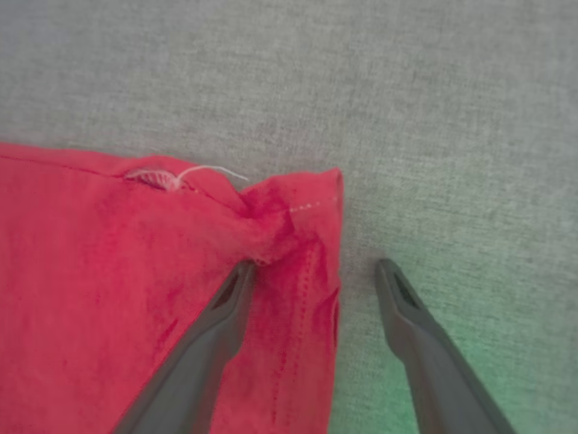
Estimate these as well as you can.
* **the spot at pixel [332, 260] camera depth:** 9.6 cm.
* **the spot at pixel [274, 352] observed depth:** 9.8 cm.
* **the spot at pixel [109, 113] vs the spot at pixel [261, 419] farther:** The spot at pixel [109, 113].
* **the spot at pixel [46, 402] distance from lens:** 10.7 cm.
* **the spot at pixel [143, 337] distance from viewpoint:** 10.5 cm.
